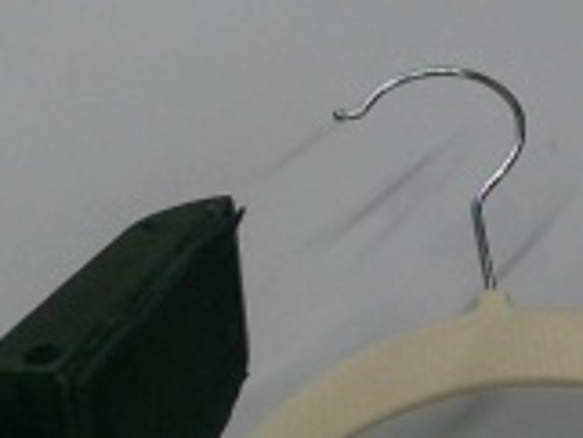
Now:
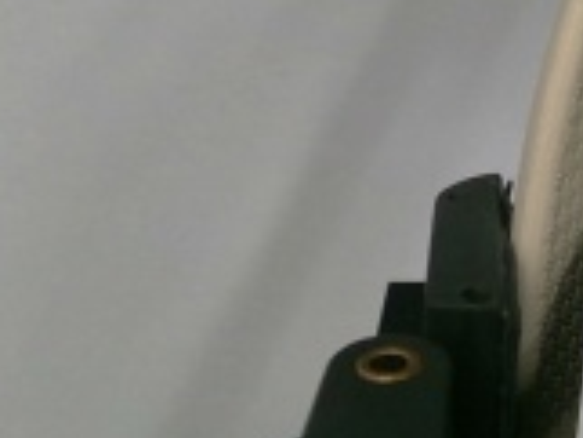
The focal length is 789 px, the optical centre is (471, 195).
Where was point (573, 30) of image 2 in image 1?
moved
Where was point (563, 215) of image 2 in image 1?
moved
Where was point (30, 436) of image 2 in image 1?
out of view
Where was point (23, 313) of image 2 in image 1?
out of view
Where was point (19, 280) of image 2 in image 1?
out of view
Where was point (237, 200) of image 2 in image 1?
out of view
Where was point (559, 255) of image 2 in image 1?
moved
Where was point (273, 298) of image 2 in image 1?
out of view
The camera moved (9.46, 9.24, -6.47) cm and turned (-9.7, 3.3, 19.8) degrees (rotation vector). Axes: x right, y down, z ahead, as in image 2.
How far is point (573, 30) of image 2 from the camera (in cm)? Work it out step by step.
Same point in image 1: it moved, so can't triangulate
Depth: about 8.9 cm
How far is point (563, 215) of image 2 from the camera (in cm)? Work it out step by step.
Same point in image 1: it moved, so can't triangulate
Depth: about 9.2 cm
